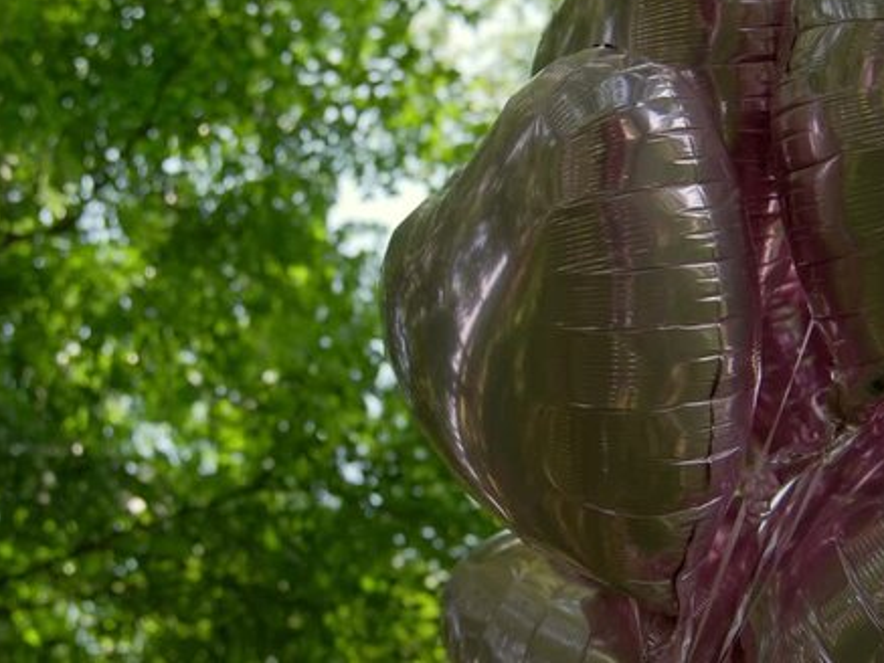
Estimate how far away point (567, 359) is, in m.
1.106
